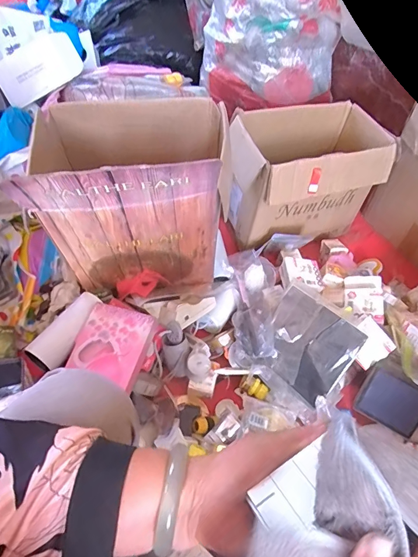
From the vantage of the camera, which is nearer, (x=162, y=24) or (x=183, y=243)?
(x=183, y=243)

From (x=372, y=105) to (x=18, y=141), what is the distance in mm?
1194

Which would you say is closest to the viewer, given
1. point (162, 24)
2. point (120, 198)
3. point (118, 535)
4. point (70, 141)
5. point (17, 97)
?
point (118, 535)

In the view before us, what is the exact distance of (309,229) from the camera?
110.7 cm

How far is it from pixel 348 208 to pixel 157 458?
970 mm

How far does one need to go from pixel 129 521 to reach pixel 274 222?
840 millimetres

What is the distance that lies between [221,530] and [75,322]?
0.636m

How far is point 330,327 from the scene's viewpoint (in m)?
0.810

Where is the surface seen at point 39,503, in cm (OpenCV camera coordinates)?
(-11.5, 15.3, 26.5)

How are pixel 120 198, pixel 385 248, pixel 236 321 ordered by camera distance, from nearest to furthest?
pixel 120 198 → pixel 236 321 → pixel 385 248

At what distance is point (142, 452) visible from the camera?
0.304 m

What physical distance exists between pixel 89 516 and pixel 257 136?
941 mm

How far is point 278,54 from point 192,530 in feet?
3.862

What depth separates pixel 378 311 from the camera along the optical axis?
87.3 cm

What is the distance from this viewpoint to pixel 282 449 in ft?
0.956

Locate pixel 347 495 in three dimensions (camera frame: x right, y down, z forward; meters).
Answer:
(0.081, 0.128, 0.229)

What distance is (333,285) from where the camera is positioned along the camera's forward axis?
37.40 inches

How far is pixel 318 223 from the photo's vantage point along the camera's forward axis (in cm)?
110.2

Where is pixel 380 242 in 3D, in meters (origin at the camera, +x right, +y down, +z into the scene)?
(0.543, -0.115, 1.233)

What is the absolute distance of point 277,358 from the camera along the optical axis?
2.757 feet

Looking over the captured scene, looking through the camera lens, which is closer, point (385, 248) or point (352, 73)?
point (385, 248)

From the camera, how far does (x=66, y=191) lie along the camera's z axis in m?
0.553

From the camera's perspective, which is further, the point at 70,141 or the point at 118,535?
the point at 70,141
